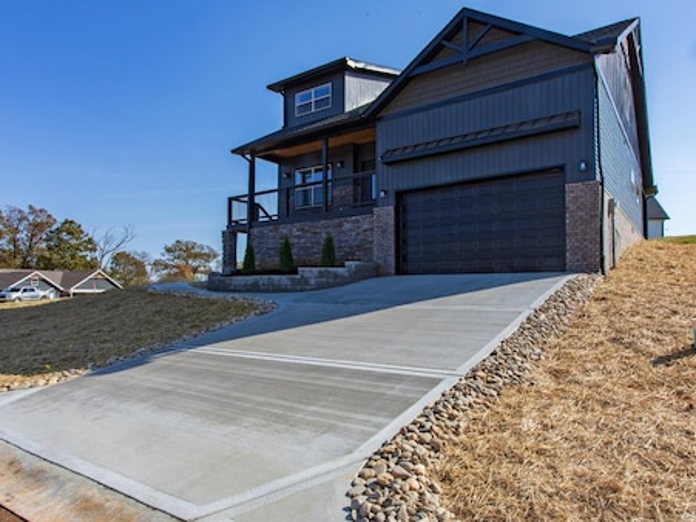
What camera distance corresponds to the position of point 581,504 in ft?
8.24

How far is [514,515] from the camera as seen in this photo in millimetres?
2496

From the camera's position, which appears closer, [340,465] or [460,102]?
[340,465]

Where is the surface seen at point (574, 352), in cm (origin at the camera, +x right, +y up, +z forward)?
(252, -102, 502)

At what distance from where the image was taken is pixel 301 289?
12992 millimetres

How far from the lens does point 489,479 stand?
9.41 feet

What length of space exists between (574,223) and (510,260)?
1701 mm

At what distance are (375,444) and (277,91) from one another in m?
19.3

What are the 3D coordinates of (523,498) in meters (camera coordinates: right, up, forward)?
(1.03, -1.38, 2.63)

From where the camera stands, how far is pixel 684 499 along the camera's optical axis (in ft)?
8.00

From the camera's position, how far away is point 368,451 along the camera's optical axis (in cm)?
340

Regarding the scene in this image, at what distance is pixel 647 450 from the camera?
9.76ft

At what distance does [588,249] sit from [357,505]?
9.14 meters

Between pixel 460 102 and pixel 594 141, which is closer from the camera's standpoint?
pixel 594 141

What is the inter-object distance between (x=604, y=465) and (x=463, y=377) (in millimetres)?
1777

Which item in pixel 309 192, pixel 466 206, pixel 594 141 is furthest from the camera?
pixel 309 192

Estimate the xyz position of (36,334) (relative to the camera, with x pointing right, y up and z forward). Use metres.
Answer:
(-6.77, -1.62, 10.79)

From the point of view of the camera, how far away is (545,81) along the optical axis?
36.4 feet

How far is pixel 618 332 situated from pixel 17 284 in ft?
190

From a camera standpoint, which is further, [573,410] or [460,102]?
[460,102]

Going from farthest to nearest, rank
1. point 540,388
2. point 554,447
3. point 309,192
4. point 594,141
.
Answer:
point 309,192 > point 594,141 > point 540,388 > point 554,447

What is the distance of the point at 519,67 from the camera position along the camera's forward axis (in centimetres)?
1160

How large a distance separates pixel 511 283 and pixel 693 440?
6.41 meters
